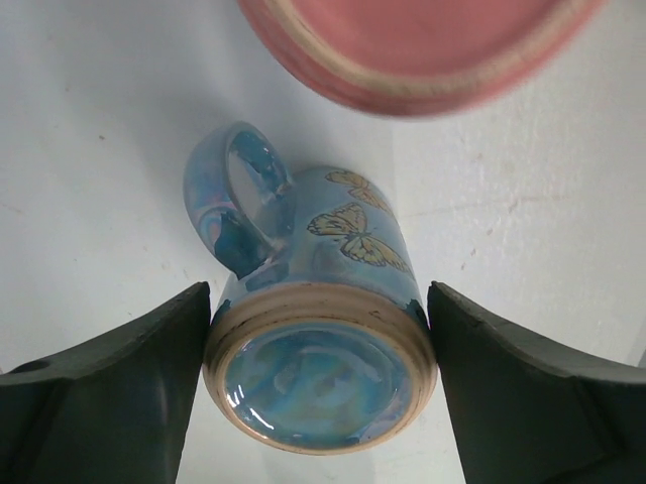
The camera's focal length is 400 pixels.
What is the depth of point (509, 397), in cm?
8.5
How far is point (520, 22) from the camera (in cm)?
7.7
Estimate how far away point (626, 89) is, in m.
0.19
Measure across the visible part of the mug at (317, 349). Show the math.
Real size ≈ 13.0 cm
Edges: (298, 172), (329, 454)
Size in pixels = √((329 - 298)² + (454 - 172)²) = 284 px
